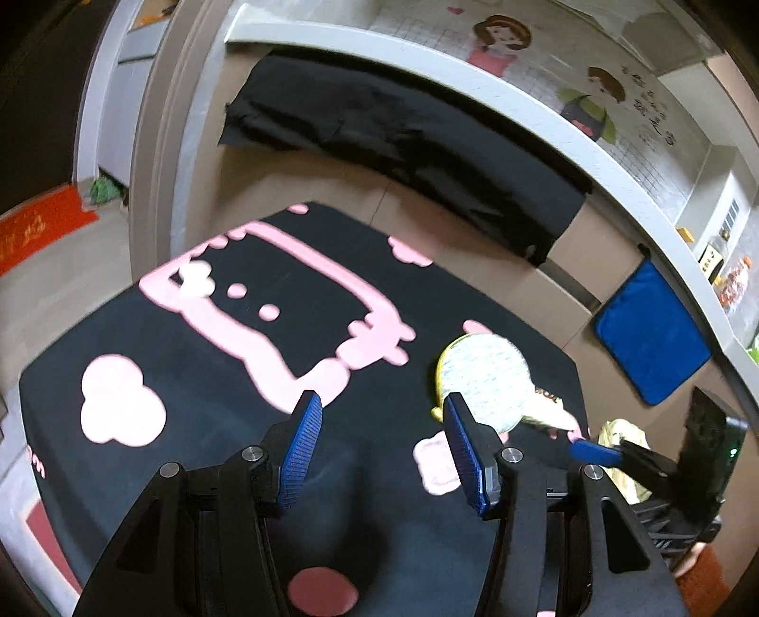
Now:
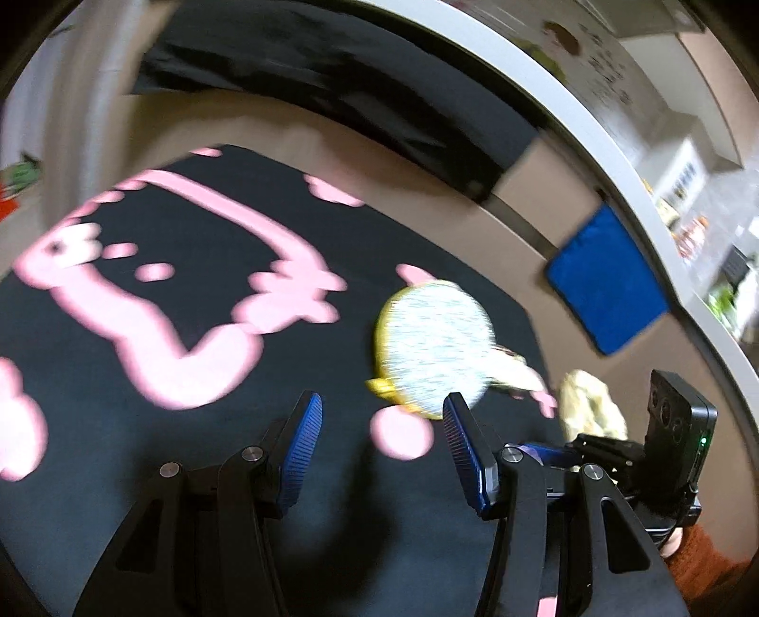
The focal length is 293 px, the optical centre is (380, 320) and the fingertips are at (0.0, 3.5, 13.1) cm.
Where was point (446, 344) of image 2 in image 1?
[490, 384]
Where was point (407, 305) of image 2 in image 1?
[460, 349]
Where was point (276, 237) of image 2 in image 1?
[361, 291]
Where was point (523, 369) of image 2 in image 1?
[560, 412]
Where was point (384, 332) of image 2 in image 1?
[441, 371]
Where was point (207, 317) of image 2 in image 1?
[308, 352]
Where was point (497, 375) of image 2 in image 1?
[535, 414]
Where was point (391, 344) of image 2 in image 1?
[445, 380]
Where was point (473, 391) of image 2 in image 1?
[505, 422]
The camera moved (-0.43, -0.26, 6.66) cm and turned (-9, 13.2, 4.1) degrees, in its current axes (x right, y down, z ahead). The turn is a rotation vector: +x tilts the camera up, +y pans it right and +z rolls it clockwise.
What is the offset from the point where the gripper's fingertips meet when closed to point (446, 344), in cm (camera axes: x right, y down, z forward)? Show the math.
In image 1: (490, 384)
Lens distortion: too large to triangulate
Depth ≈ 22.1 cm
Right of the camera = (x − centre x) × depth ÷ focal length = (446 − 380) × 22.1 ÷ 293 = 5.0 cm
Down from the camera = (y − centre y) × depth ÷ focal length = (344 − 320) × 22.1 ÷ 293 = 1.8 cm
Offset = (right, down, depth) − fingertips = (5.0, 1.8, 22.1) − (0.0, 3.5, 13.1) = (5.0, -1.7, 9.0) cm
Between the fingers? no
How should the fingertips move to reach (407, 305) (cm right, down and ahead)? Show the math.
In image 1: (460, 349)
Lens distortion: too large to triangulate
Depth ≈ 21.5 cm
Right of the camera = (x − centre x) × depth ÷ focal length = (407 − 380) × 21.5 ÷ 293 = 2.0 cm
Down from the camera = (y − centre y) × depth ÷ focal length = (305 − 320) × 21.5 ÷ 293 = -1.1 cm
Offset = (right, down, depth) − fingertips = (2.0, -1.1, 21.5) − (0.0, 3.5, 13.1) = (2.0, -4.6, 8.4) cm
Between the fingers? no
